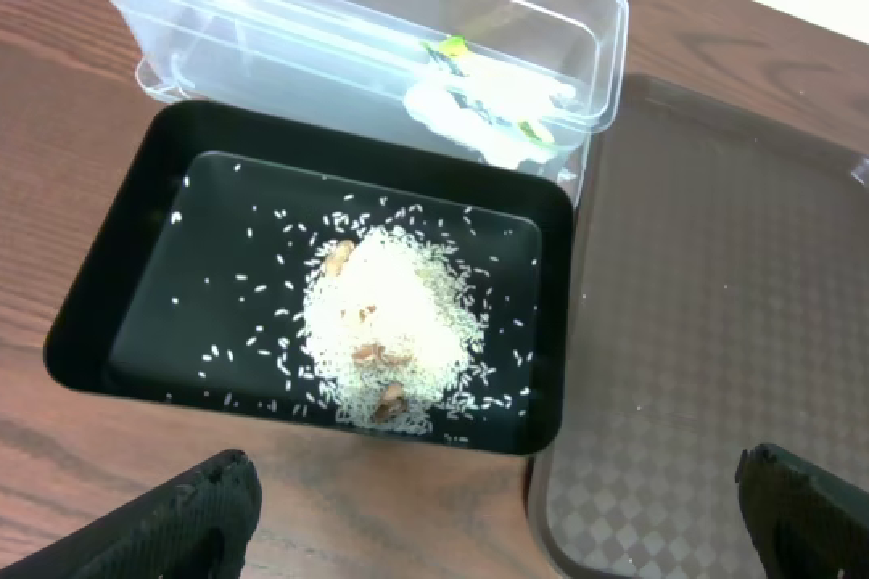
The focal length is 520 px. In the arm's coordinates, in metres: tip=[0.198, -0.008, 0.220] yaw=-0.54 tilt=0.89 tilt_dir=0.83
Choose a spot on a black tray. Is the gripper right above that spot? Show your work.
Black tray: at (235, 166)
Going straight down, the gripper lands at: (396, 503)
Gap right in the picture ~ -0.127 m
Gap up in the picture ~ 0.212 m
Picture right, in the arm's axes = (cos(yaw), sin(yaw)) = (cos(-0.54), sin(-0.54)) = (0.858, -0.514)
Picture up, in the arm's axes = (-sin(yaw), cos(yaw)) = (0.514, 0.858)
Move = gap right * picture right + gap up * picture up = -0.127 * (0.858, -0.514) + 0.212 * (0.514, 0.858) = (0.000, 0.247) m
Goal = tip + move = (0.198, -0.008) + (0.000, 0.247) = (0.198, 0.239) m
Distance to move = sqrt(0.000**2 + 0.247**2) = 0.247 m
Lined up (within 0.02 m)? 0.247 >= 0.02, so no
